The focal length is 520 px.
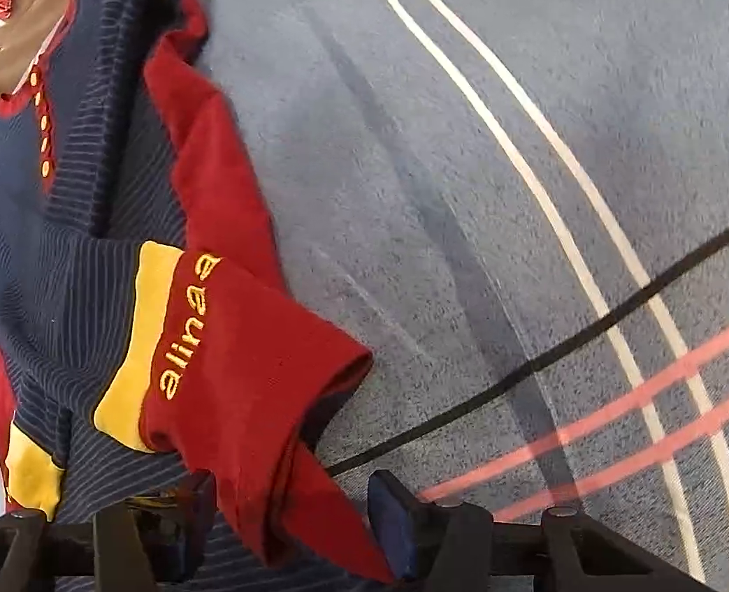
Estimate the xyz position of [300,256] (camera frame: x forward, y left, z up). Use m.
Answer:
(0.178, 0.022, 0.014)

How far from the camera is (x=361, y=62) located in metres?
0.176

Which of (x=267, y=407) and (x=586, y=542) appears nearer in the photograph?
(x=586, y=542)

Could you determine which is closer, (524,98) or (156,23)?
(524,98)

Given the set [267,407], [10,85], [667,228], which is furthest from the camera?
[10,85]

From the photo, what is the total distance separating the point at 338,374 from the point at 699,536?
0.363 ft

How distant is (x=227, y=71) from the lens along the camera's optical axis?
0.711 ft

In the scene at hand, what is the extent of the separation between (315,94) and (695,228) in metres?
0.137

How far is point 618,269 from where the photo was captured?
12.1cm

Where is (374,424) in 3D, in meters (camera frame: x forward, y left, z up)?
(0.151, -0.003, -0.038)

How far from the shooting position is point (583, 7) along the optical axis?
0.132 meters

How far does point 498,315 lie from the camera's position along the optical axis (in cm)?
13.7

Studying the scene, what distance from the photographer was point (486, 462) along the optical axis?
0.131 meters

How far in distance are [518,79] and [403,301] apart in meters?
0.077

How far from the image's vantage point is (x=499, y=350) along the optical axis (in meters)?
0.135

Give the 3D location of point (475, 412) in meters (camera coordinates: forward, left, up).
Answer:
(0.136, -0.030, -0.031)

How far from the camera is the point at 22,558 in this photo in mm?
58

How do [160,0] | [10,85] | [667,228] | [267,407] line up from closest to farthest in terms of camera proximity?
[667,228], [267,407], [160,0], [10,85]

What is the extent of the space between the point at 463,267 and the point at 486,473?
0.057 metres

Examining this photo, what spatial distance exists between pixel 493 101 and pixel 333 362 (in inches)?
3.64

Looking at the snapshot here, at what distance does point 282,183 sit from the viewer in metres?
0.189

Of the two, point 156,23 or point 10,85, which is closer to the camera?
point 156,23

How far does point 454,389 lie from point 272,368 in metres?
0.056
